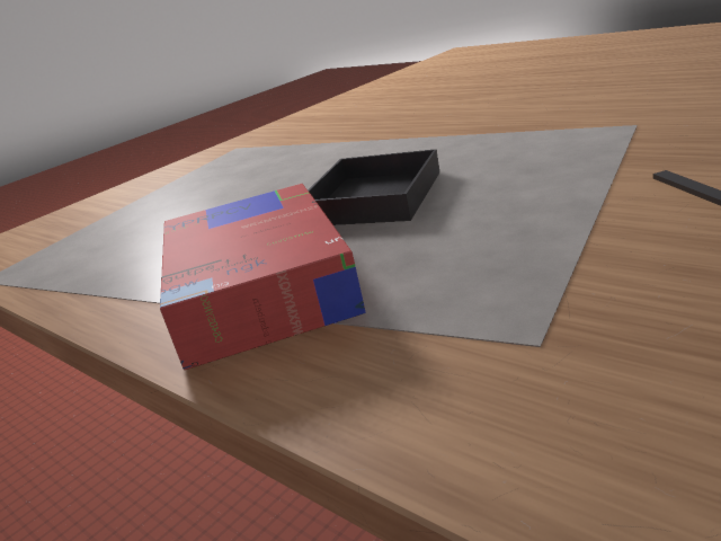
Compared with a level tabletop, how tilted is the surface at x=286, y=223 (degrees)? 0 degrees
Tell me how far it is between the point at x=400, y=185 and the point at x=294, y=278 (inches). 10.2 inches
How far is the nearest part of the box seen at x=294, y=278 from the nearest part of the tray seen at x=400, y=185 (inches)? 0.4 inches
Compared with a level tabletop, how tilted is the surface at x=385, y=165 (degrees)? 90 degrees
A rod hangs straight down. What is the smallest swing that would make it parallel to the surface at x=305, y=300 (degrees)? 0 degrees
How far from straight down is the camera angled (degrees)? 65 degrees
